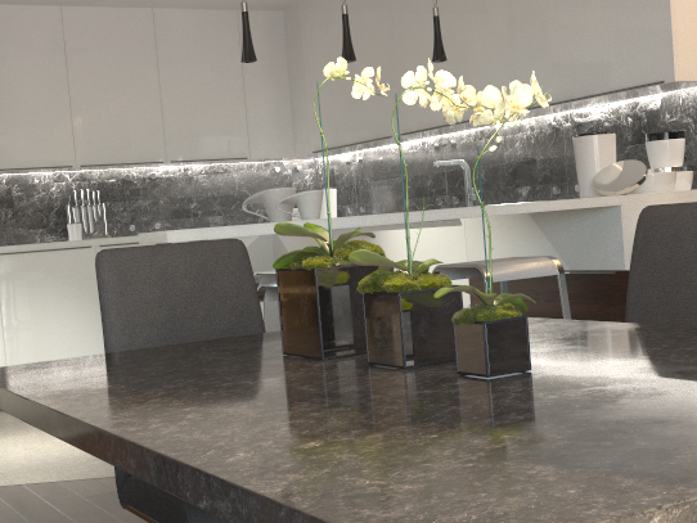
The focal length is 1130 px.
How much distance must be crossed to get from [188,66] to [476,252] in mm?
2965

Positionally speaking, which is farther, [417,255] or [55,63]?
[55,63]

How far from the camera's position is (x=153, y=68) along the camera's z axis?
24.8 feet

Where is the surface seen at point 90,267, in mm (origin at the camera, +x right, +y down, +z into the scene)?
(-1613, 41, 7085)

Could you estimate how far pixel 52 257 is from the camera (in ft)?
22.9

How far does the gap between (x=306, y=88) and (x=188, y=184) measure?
109 centimetres

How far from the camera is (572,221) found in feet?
16.3

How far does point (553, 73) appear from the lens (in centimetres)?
555

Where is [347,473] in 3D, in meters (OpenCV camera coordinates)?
(0.00, 0.19, 1.00)

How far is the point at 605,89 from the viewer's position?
5239 mm

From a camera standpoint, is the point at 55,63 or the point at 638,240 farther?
the point at 55,63

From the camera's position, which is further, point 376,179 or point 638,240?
point 376,179

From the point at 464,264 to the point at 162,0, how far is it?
13.4 feet

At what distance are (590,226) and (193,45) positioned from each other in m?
3.75

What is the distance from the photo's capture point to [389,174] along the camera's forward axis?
7.60 metres

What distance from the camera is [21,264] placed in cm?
688

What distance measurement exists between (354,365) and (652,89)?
3768mm

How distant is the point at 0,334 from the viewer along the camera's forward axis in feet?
22.4

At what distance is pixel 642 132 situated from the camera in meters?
5.51

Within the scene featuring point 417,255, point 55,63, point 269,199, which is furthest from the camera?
point 55,63

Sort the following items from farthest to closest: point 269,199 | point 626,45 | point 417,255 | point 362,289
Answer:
point 417,255
point 626,45
point 269,199
point 362,289

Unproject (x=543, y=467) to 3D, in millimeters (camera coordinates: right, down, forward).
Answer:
(166, 176, 963)

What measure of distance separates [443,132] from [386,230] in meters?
0.83
